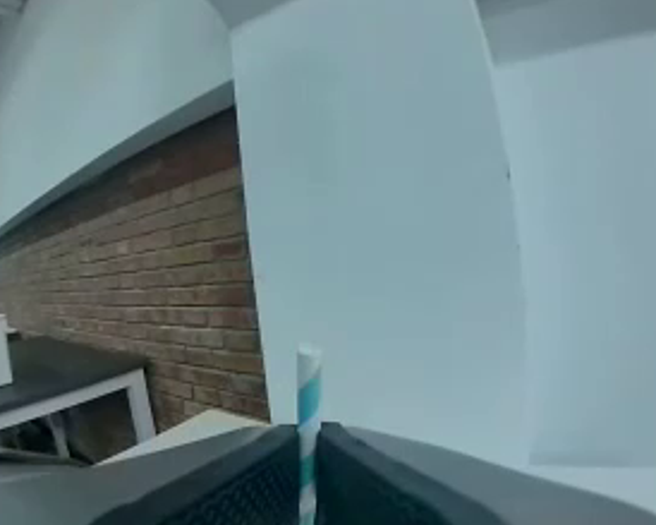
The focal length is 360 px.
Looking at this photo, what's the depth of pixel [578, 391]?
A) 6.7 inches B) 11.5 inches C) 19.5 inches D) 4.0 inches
C
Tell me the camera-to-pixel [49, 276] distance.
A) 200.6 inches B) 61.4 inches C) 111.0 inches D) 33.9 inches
B
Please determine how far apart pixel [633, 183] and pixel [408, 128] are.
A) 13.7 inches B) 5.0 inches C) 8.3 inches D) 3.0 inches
A
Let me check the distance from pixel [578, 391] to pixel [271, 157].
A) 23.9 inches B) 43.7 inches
A
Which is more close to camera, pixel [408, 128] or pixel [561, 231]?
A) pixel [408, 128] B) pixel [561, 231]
A
